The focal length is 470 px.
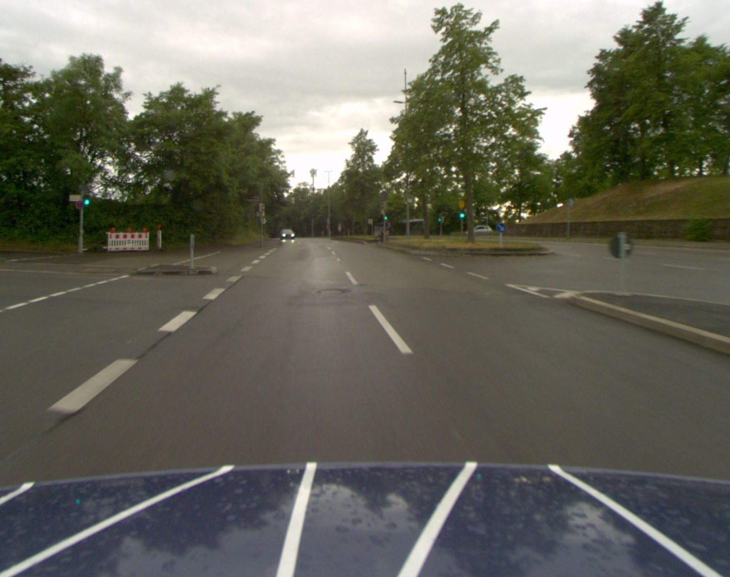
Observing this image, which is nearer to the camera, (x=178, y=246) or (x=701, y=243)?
(x=701, y=243)

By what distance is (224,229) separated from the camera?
3018 cm

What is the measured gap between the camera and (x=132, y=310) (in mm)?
8519

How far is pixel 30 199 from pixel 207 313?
793 inches

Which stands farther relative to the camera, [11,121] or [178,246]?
[178,246]

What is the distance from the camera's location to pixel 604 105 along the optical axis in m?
42.5

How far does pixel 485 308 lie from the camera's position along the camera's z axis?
853 cm

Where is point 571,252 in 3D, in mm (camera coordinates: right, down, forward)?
(8485, -1648, 20928)

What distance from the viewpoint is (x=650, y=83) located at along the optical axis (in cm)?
3756

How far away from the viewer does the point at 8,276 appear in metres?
11.8

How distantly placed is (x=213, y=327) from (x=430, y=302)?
4030 millimetres

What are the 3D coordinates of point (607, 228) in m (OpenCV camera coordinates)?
(16.62, -4.43, 34.91)

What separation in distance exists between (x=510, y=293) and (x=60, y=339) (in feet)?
26.5

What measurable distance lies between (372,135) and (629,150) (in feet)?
77.2

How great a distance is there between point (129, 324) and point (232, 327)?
1.74 meters

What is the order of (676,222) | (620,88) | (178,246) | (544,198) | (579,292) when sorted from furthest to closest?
(544,198)
(620,88)
(676,222)
(178,246)
(579,292)

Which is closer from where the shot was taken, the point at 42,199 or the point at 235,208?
the point at 42,199

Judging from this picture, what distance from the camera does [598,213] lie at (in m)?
38.4

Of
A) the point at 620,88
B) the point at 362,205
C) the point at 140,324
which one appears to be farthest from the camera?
the point at 362,205

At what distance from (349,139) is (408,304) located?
1759 inches

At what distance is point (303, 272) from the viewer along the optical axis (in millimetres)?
15503

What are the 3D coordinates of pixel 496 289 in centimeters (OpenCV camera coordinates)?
(274, -4, 1067)

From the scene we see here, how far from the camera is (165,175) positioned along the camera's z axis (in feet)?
86.3
